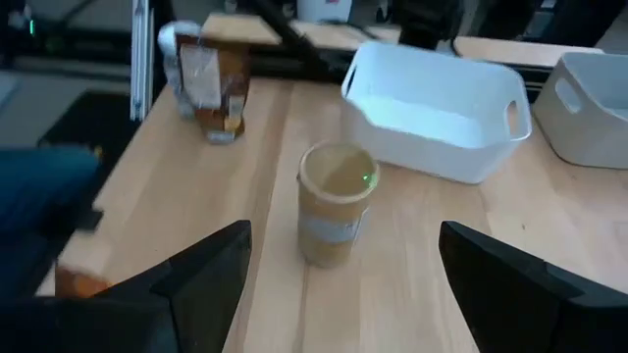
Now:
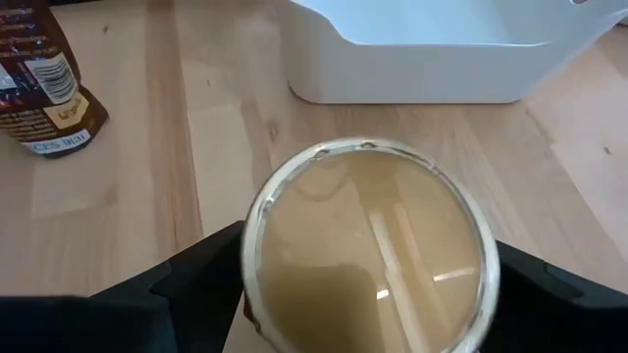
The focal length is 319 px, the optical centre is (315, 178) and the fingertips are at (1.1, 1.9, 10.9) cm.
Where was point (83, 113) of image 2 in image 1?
[237, 125]
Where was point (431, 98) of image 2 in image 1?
[416, 166]
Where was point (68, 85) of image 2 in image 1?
[238, 111]
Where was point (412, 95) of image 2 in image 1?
[404, 161]
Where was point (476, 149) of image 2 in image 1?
[437, 202]
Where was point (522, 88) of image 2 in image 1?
[472, 173]
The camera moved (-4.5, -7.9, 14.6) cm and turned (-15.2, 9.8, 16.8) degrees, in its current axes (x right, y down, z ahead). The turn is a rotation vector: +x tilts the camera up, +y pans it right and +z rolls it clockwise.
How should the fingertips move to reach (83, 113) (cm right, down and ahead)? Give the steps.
Match in image 1: (237, 125)
Lens distortion: small
Corrected for the turn = (237, 125) rotated by (15.2, -9.8, -16.8) degrees = (140, 64)
Shift in x = 140 - 83 = 57 px
Pixels from centre = 140 - 315 = -175 px
Depth = (focal length × move right - pixels from centre × move ahead) / shift = (319 × (-4.5) - (-175) × 14.6) / 57 = (-1435.5 - (-2555)) / 57 = 1119.5 / 57 = 19.6 cm
Right of the camera ≈ -14.5 cm
Down from the camera ≈ -4.1 cm
Offset = (right, down, depth) - fingertips = (-14.5, -4.1, 19.6) - (1.1, 1.9, 10.9) = (-15.6, -6.0, 8.7) cm
Between the fingers? no
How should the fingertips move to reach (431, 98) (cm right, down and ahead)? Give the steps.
Match in image 1: (416, 166)
Lens distortion: small
Corrected for the turn = (416, 166) rotated by (15.2, -9.8, -16.8) degrees = (343, 60)
Shift in x = 343 - 431 = -88 px
Pixels from centre = 343 - 315 = 28 px
Depth = (focal length × move right - pixels from centre × move ahead) / shift = (319 × (-4.5) - 28 × 14.6) / (-88) = (-1435.5 - 408.8) / (-88) = -1844.3 / (-88) = 21.0 cm
Right of the camera = (x - centre x) × depth / focal length = (431 - 315) × 21.0 / 319 = 7.6 cm
Down from the camera = (y - centre y) × depth / focal length = (98 - 178) × 21.0 / 319 = -5.3 cm
Offset = (right, down, depth) - fingertips = (7.6, -5.3, 21.0) - (1.1, 1.9, 10.9) = (6.5, -7.2, 10.1) cm
Between the fingers? no
